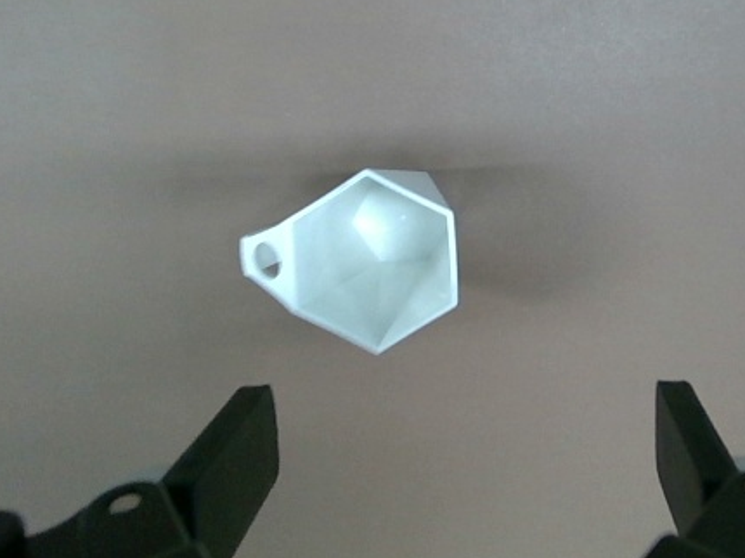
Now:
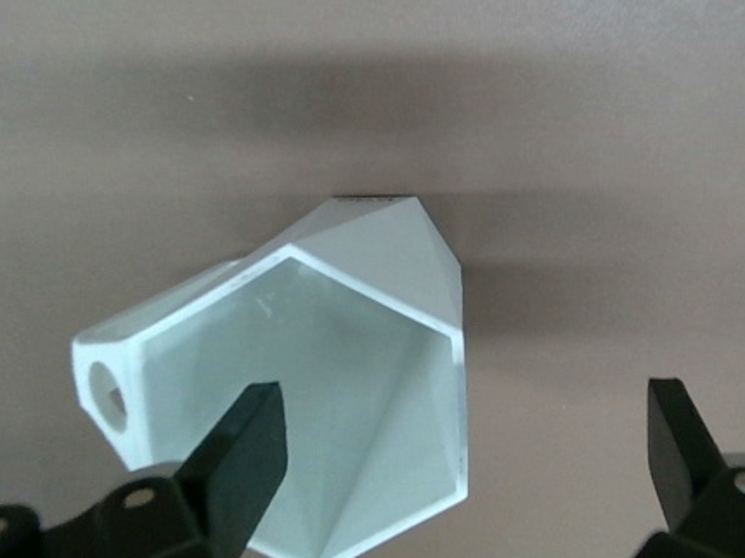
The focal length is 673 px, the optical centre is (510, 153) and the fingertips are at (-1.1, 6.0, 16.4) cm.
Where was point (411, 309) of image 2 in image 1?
[438, 208]
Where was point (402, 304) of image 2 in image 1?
[434, 205]
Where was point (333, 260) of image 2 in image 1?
[392, 180]
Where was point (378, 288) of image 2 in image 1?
[419, 195]
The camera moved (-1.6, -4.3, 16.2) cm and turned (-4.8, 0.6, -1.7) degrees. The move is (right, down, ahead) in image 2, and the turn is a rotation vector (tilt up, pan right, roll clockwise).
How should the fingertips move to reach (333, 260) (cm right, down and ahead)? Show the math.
In image 1: (392, 180)
Lens distortion: small
Corrected for the turn = (392, 180) rotated by (4.8, -0.6, 1.7) degrees = (385, 120)
Disparity in y = 120 - 260 = -140 px
Pixels from centre = 120 - 153 = -33 px
Depth = (focal length × move down - pixels from centre × move ahead) / disparity = (673 × (-4.3) - (-33) × 16.2) / (-140) = (-2893.9 - (-534.6)) / (-140) = -2359.3 / (-140) = 16.9 cm
Right of the camera = (x - centre x) × depth / focal length = (333 - 510) × 16.9 / 673 = -4.4 cm
Down from the camera = (y - centre y) × depth / focal length = (260 - 153) × 16.9 / 673 = 2.7 cm
Offset = (right, down, depth) - fingertips = (-4.4, 2.7, 16.9) - (-1.1, 6.0, 16.4) = (-3.3, -3.3, 0.5) cm
Would closing now pinch that exact spot? no
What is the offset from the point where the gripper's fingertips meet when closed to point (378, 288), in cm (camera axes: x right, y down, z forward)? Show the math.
In image 1: (419, 195)
Lens distortion: small
Corrected for the turn = (419, 195) rotated by (4.8, -0.6, 1.7) degrees = (412, 136)
Disparity in y = 136 - 288 = -152 px
Pixels from centre = 136 - 153 = -17 px
Depth = (focal length × move down - pixels from centre × move ahead) / disparity = (673 × (-4.3) - (-17) × 16.2) / (-152) = (-2893.9 - (-275.4)) / (-152) = -2618.5 / (-152) = 17.2 cm
Right of the camera = (x - centre x) × depth / focal length = (378 - 510) × 17.2 / 673 = -3.4 cm
Down from the camera = (y - centre y) × depth / focal length = (288 - 153) × 17.2 / 673 = 3.5 cm
Offset = (right, down, depth) - fingertips = (-3.4, 3.5, 17.2) - (-1.1, 6.0, 16.4) = (-2.3, -2.5, 0.8) cm
Would closing now pinch that exact spot? no
